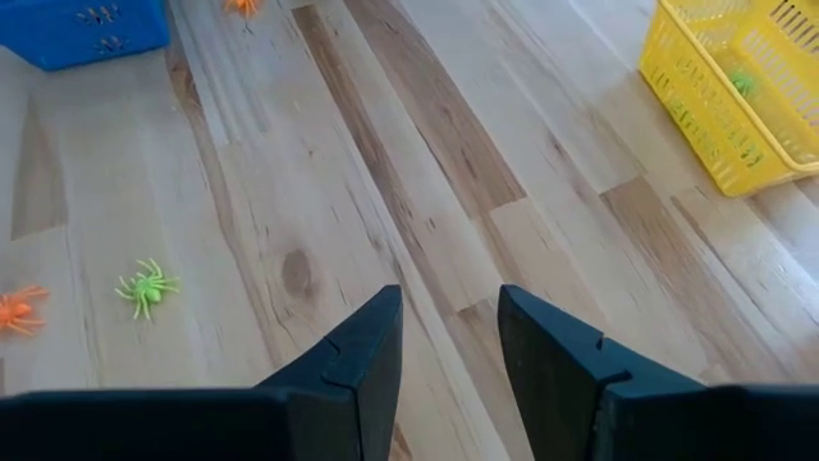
Question: Determine whether the gripper lies to the right or left of the light green spider @ (149, 286) in image coordinates.
Answer: Right

Question: Is the orange spider @ (15, 307) situated farther than 0.1 metres from the tips of the gripper's fingers, straight-line?
Answer: Yes

